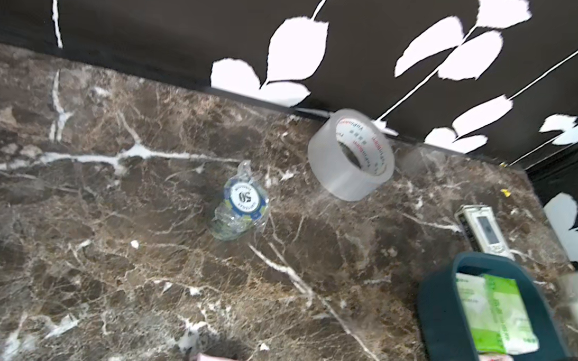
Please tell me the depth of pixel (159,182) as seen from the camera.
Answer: 32.1 cm.
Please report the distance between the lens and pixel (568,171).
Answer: 77.2 cm.
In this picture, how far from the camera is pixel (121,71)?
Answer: 36.5 cm.
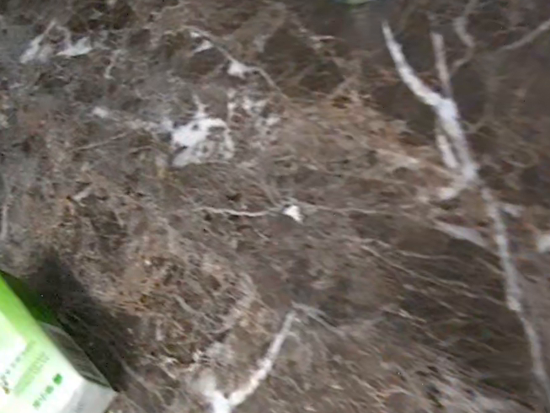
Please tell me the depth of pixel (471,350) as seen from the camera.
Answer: 20.1 cm.
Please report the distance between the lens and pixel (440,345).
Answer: 20.5 cm.
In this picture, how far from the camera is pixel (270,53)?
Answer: 28.0 cm.
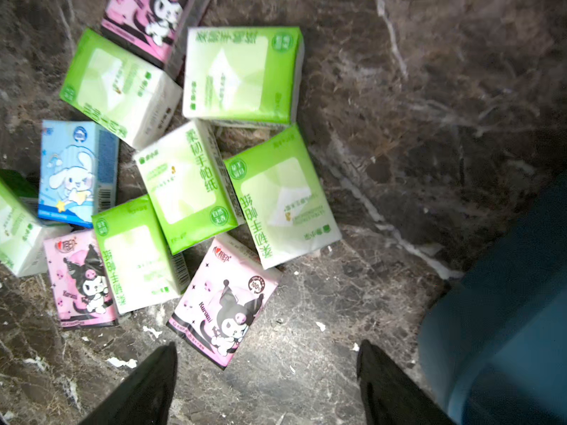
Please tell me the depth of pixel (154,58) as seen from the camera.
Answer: 15.8 cm.
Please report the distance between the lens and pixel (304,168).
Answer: 14.7 cm.
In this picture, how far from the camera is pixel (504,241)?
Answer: 14.7 cm.
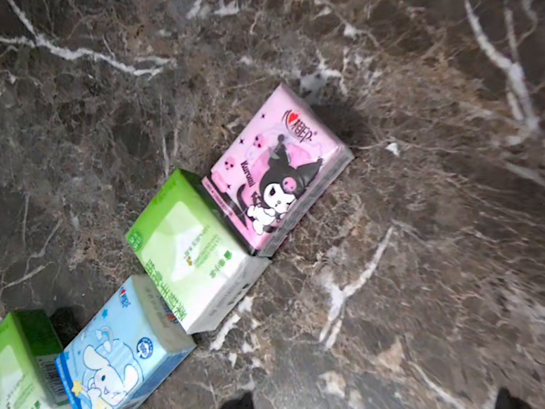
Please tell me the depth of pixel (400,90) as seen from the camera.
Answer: 21.2 cm.
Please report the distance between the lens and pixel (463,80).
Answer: 19.4 cm.
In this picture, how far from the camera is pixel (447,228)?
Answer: 19.1 cm.
